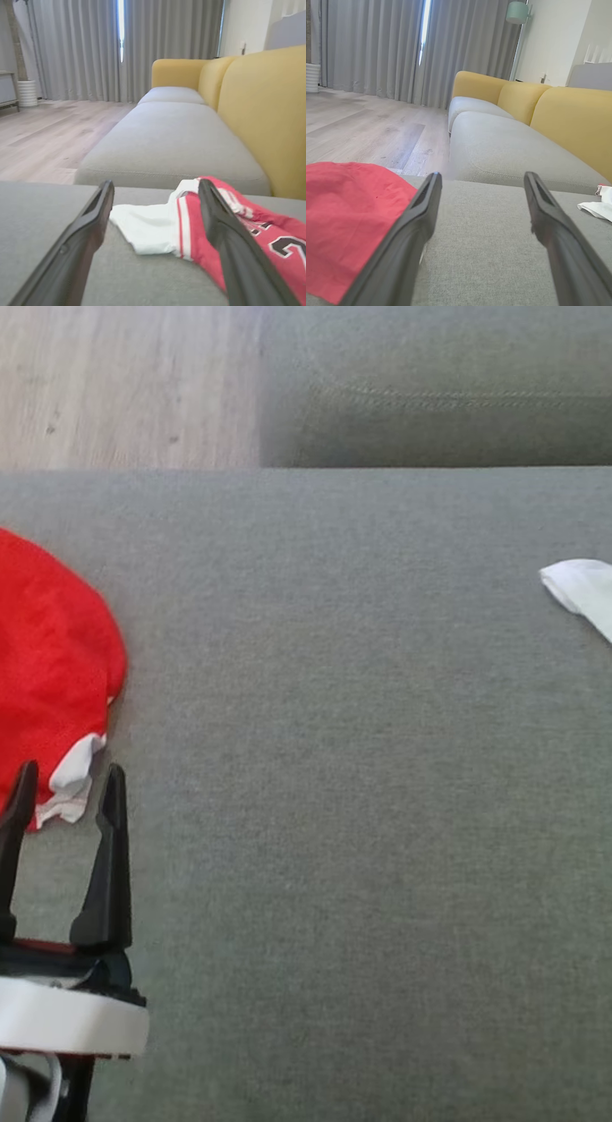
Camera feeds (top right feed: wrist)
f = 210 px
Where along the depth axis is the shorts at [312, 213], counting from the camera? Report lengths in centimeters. roughly 20.2 cm
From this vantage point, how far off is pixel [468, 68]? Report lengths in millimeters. roughly 3458 mm
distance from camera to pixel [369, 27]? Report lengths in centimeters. roughly 323.6 cm
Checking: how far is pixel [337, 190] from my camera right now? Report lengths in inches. roughly 10.4 in
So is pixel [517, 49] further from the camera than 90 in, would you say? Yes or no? yes
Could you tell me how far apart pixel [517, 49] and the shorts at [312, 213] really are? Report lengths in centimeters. roughly 372.4 cm
